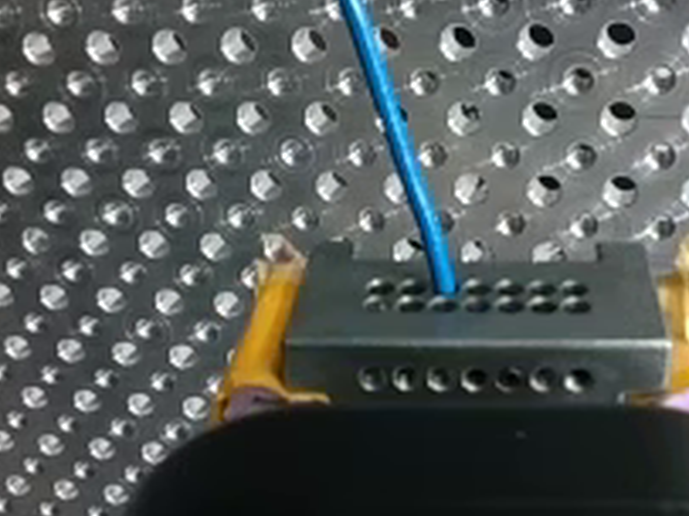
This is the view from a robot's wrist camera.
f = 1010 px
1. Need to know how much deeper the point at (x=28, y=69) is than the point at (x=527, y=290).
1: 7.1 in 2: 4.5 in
1
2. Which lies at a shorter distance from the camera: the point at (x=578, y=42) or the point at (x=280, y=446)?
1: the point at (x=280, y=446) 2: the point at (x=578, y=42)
1
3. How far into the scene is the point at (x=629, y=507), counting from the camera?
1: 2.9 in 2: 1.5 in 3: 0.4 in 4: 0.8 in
1
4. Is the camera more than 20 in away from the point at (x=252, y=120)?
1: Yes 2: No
2
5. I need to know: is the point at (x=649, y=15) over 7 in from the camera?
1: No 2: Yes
2
